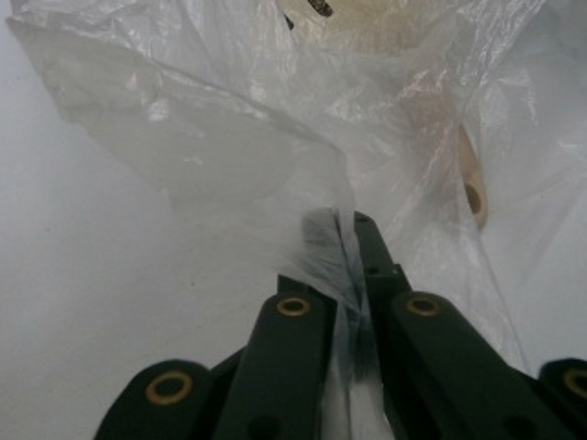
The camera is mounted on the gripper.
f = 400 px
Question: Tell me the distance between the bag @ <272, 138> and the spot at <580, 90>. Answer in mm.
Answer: approx 168 millimetres

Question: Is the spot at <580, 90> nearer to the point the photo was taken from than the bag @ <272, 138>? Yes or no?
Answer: No.

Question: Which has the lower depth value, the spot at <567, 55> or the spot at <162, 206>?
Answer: The spot at <162, 206> is nearer the lens.

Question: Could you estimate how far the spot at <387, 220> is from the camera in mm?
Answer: It's 151 millimetres away.

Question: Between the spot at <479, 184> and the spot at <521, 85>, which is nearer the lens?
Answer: It looks like the spot at <479, 184> is nearer.

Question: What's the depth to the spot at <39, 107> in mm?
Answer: Maybe 181 millimetres.

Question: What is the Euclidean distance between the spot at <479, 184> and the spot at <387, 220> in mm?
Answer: About 48 millimetres, straight-line.

